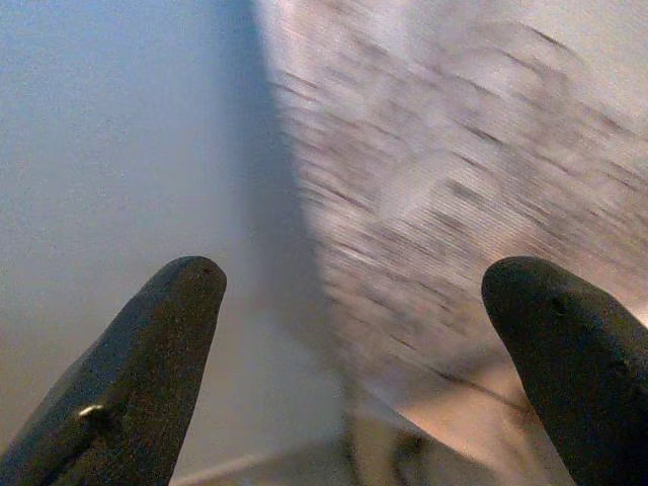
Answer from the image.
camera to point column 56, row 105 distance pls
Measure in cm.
32.5
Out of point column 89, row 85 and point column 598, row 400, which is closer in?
point column 598, row 400
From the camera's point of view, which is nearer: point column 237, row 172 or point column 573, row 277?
point column 573, row 277
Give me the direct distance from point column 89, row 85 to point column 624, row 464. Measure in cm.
37.9
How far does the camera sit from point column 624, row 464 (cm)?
6.4
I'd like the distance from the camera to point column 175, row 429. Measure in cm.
7.6
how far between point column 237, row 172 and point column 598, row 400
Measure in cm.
36.0
